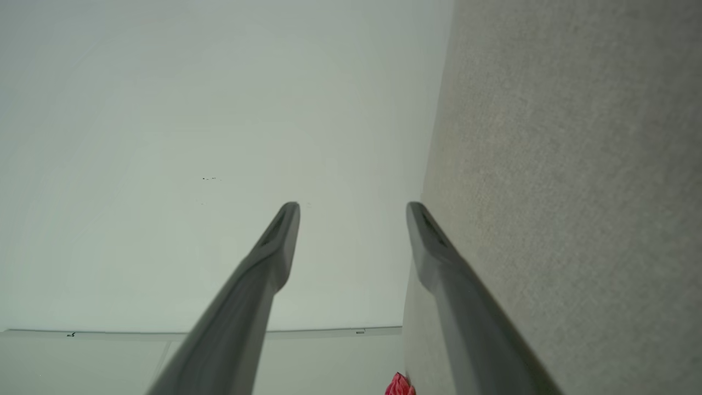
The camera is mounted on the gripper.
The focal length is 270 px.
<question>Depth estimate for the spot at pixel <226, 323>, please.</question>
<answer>The camera is 6.2 cm from the spot at pixel <226, 323>.</answer>
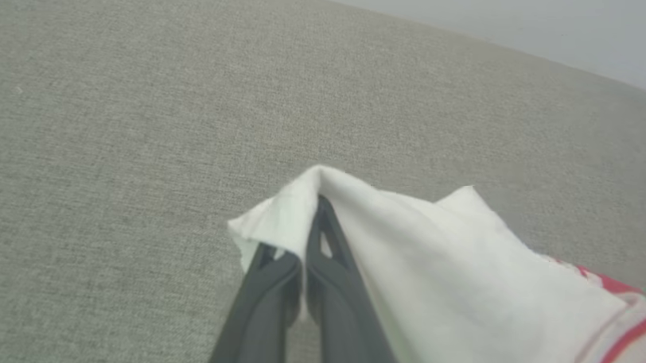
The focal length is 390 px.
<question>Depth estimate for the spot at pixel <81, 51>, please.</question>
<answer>The camera is 24.3 cm from the spot at pixel <81, 51>.</answer>
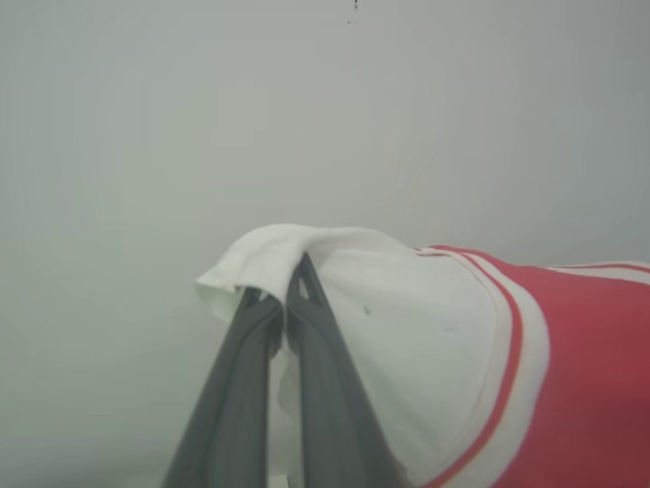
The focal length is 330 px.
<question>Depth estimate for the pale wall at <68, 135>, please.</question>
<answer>The camera is 33.7 cm from the pale wall at <68, 135>.</answer>
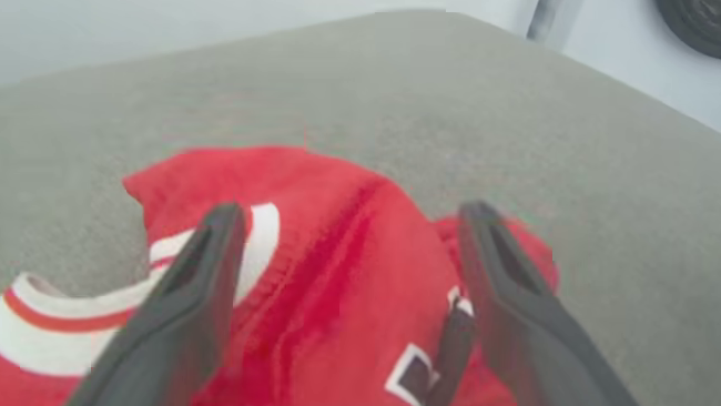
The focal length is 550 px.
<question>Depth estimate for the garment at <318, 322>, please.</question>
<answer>The camera is 13.9 cm from the garment at <318, 322>.</answer>
